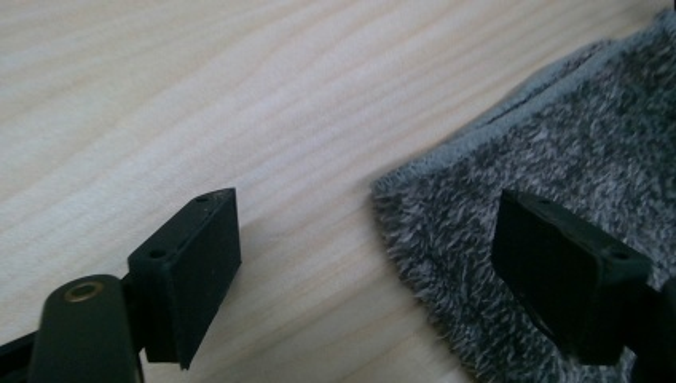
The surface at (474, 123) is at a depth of 13.1 cm.
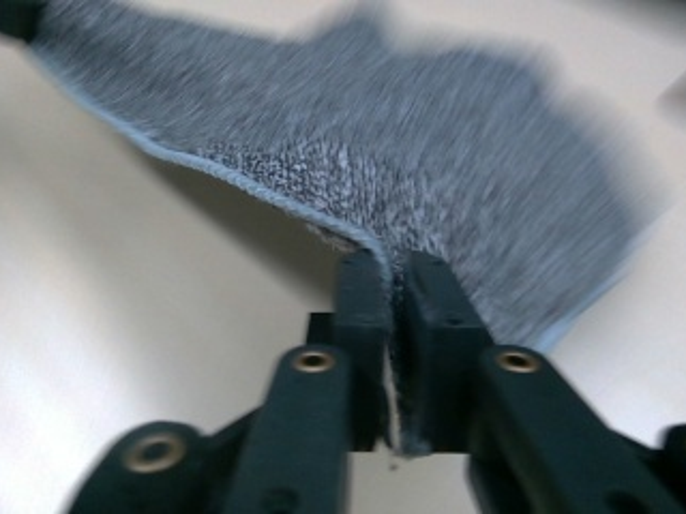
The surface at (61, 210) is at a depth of 26.6 cm.
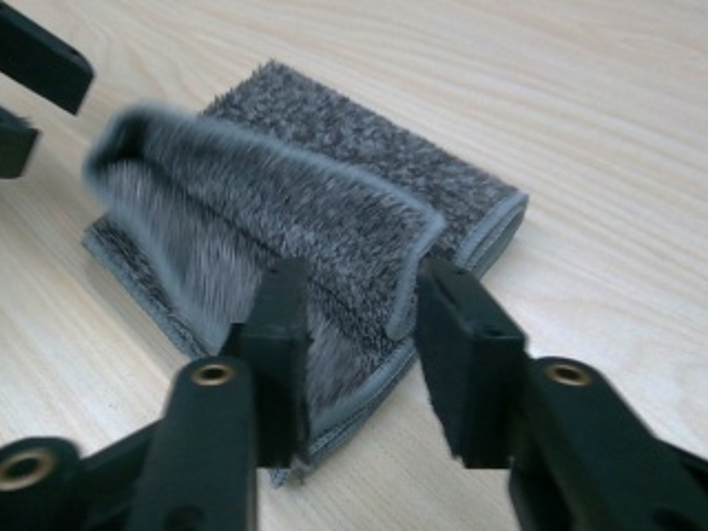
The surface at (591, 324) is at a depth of 18.8 cm.
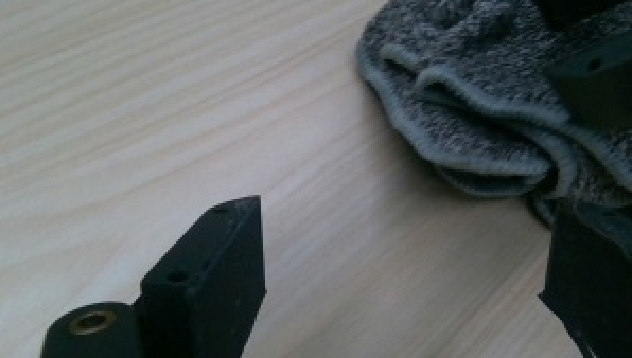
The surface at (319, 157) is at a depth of 16.6 cm.
